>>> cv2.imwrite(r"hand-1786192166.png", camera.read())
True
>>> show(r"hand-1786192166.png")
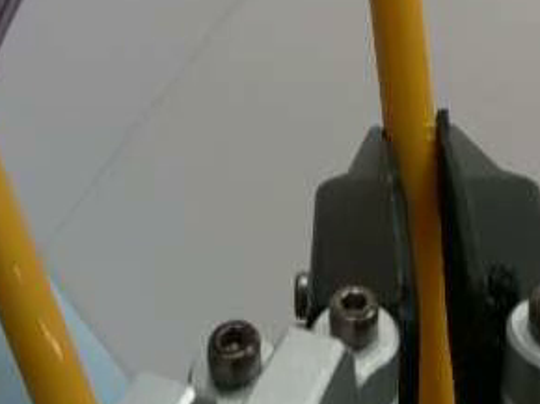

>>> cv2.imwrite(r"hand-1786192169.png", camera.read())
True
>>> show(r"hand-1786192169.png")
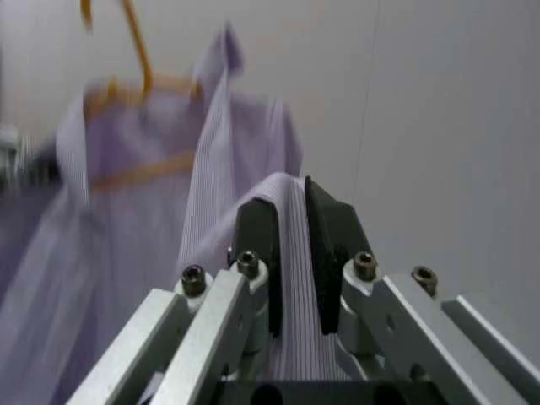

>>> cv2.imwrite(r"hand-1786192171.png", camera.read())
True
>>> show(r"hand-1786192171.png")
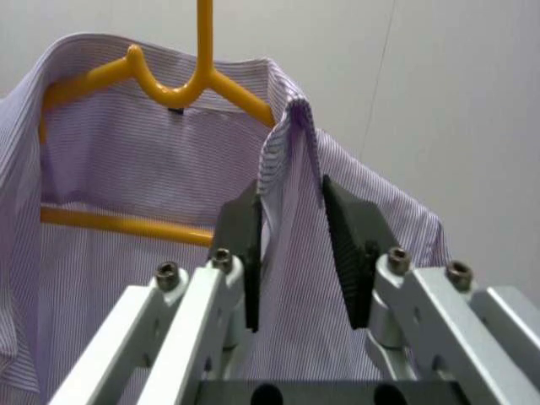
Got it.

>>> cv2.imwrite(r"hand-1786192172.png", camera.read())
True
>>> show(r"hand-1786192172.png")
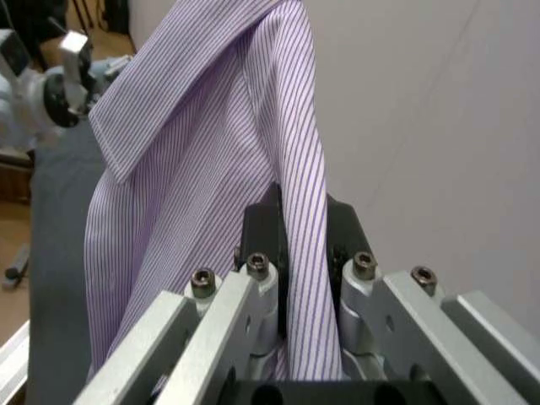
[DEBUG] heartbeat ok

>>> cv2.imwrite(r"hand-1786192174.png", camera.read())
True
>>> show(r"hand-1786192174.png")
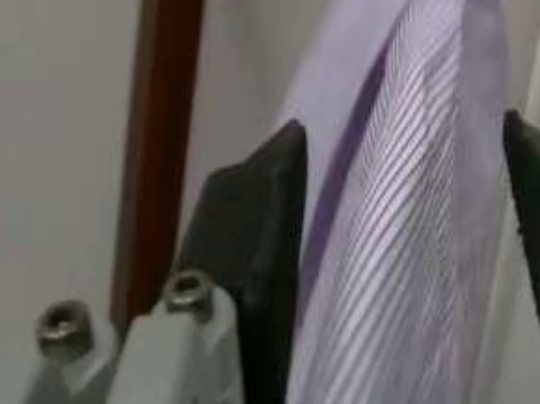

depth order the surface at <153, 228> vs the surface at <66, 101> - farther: the surface at <66, 101>
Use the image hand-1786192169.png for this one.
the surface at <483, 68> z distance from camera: 0.512 m
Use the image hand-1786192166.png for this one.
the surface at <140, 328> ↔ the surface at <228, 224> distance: 0.116 m
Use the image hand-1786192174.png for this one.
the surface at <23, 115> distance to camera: 0.521 m
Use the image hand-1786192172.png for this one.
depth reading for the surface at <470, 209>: 0.565 m
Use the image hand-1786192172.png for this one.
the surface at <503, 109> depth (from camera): 0.534 m
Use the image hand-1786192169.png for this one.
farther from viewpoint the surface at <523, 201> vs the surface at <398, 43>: the surface at <398, 43>
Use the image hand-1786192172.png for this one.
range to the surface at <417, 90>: 0.659 m
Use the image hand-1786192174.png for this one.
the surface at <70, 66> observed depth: 0.526 m
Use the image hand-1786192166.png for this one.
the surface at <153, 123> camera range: 0.656 m
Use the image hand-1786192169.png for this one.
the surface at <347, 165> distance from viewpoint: 0.656 m
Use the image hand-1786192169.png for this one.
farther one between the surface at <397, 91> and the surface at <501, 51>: the surface at <397, 91>
